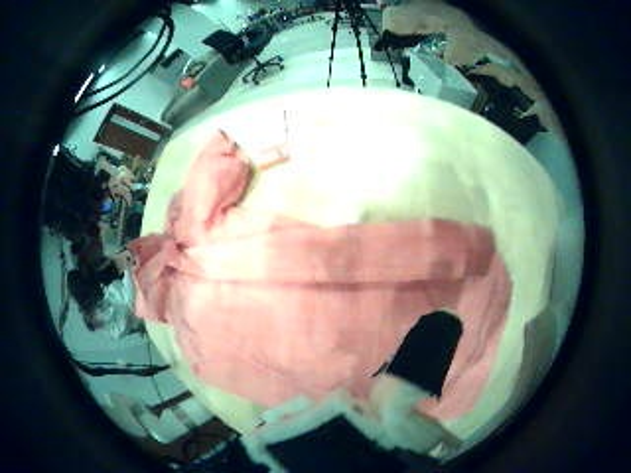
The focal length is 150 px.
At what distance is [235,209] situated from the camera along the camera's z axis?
155 mm

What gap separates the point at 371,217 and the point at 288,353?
14.0 centimetres

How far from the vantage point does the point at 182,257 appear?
15.6 centimetres

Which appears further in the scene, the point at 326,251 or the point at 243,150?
the point at 243,150

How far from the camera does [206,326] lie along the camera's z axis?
128 mm

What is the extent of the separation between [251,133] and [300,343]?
255mm

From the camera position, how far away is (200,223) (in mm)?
162

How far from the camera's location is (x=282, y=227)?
12.3 cm

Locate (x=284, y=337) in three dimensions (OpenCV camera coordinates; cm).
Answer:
(-2.3, 9.4, 11.4)

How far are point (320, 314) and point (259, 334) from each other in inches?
2.54

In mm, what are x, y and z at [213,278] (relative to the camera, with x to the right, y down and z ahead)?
(-100, 48, 133)

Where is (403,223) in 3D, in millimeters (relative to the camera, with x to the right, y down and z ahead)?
(57, -5, 83)

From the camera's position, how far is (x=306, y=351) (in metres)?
0.106

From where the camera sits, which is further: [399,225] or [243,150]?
[243,150]

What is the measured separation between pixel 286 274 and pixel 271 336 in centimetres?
6.7

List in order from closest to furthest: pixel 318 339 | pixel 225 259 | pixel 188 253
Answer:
pixel 318 339 < pixel 225 259 < pixel 188 253

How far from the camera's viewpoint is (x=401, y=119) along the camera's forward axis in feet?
0.368

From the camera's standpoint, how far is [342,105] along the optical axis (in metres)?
0.135

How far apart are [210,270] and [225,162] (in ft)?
0.373

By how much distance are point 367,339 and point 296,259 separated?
0.276 feet

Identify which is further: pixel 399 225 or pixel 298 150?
pixel 298 150

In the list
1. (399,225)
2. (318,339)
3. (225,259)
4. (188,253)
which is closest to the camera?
(399,225)

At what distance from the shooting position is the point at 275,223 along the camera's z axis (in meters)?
0.127
